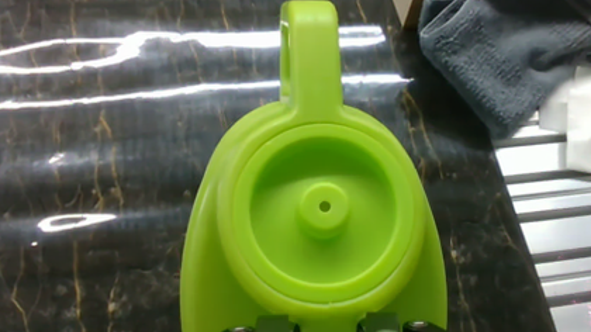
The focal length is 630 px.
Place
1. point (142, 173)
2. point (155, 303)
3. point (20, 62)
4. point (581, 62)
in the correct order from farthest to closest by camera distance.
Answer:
point (581, 62)
point (20, 62)
point (142, 173)
point (155, 303)

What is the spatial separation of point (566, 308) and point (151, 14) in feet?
1.607

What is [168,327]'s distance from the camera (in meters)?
0.522

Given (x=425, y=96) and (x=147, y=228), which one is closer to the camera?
(x=147, y=228)

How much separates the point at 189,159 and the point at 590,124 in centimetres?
39.7

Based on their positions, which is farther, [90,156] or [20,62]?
[20,62]

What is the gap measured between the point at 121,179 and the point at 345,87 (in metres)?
0.232

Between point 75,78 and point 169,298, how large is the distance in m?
0.236

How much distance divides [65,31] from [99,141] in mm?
130

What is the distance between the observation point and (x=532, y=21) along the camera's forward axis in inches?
25.07

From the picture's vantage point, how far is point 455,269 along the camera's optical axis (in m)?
0.561

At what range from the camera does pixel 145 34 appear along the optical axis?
64.7 centimetres

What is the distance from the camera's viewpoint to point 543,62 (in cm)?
63.2

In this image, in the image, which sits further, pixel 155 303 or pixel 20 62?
pixel 20 62

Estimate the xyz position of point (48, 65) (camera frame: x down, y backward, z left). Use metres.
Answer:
(-0.096, -0.622, 0.234)

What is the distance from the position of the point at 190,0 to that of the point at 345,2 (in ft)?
0.542

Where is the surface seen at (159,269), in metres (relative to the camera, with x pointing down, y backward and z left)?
(0.086, -0.543, 0.113)

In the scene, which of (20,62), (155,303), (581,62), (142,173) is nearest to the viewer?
(155,303)

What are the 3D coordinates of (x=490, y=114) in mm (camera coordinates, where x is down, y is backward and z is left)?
(-50, -607, -190)

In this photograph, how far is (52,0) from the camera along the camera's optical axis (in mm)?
656

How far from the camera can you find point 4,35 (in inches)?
24.90

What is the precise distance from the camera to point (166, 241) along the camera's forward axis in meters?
0.554

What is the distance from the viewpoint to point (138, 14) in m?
0.658
